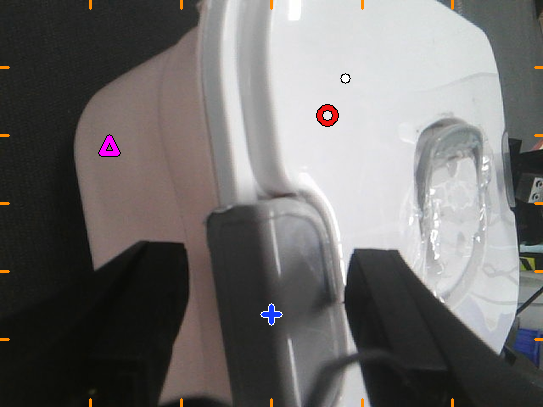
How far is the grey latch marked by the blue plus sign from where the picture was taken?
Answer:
about 0.105m
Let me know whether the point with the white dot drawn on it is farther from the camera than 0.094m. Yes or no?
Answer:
yes
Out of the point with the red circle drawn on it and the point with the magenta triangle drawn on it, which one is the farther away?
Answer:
the point with the magenta triangle drawn on it
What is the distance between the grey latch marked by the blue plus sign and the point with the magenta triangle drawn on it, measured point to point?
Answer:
about 0.104m
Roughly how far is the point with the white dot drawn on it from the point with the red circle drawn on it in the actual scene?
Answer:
about 0.023m
